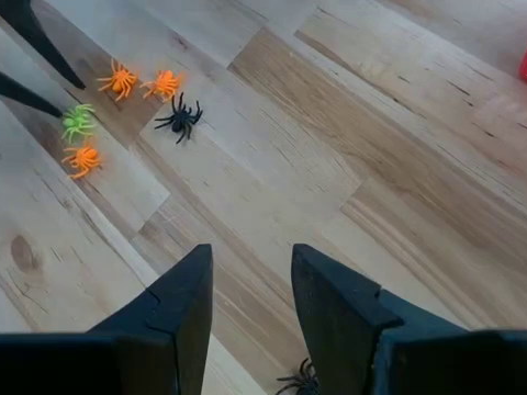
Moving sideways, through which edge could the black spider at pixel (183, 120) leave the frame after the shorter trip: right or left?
left
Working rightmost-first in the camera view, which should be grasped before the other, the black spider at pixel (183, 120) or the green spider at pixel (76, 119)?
the black spider
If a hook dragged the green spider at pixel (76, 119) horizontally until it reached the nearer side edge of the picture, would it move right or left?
left
